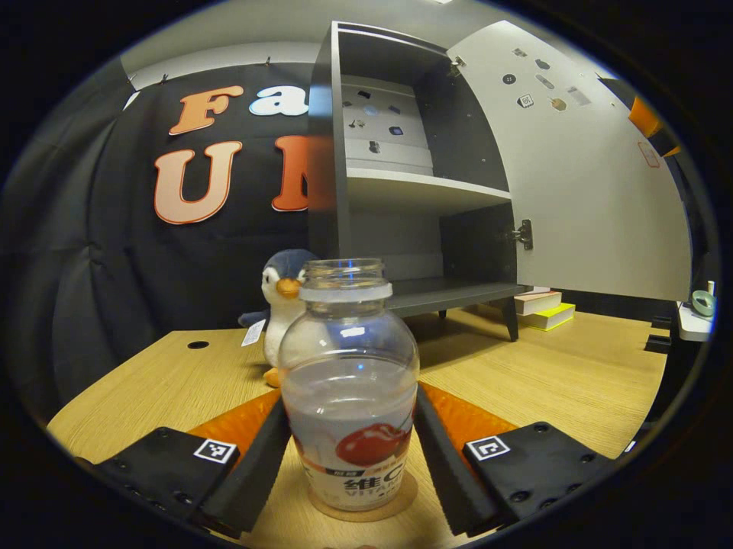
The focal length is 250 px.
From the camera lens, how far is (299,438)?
96 millimetres

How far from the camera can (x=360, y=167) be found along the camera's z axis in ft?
1.910

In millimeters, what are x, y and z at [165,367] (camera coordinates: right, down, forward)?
(-390, 211, 322)

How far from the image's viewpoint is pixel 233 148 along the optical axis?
0.587 meters

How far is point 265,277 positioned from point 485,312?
2.083 ft

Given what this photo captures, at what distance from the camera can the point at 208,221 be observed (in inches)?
23.49

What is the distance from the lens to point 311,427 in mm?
89

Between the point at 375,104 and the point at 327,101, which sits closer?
the point at 327,101

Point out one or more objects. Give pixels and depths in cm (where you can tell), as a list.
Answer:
- bottle (350, 381): 9.3 cm
- coaster (363, 508)

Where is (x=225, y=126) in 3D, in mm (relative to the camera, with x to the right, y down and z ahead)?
(-462, -574, 575)

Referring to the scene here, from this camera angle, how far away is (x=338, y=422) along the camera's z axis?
0.086m

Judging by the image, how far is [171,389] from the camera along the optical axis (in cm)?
25.6

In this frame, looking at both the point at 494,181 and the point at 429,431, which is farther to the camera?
the point at 494,181

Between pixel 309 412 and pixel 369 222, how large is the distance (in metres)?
0.533

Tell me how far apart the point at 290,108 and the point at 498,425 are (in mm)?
994

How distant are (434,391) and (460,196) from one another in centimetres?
37.8

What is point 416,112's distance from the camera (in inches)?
24.76

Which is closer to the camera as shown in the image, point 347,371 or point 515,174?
point 347,371
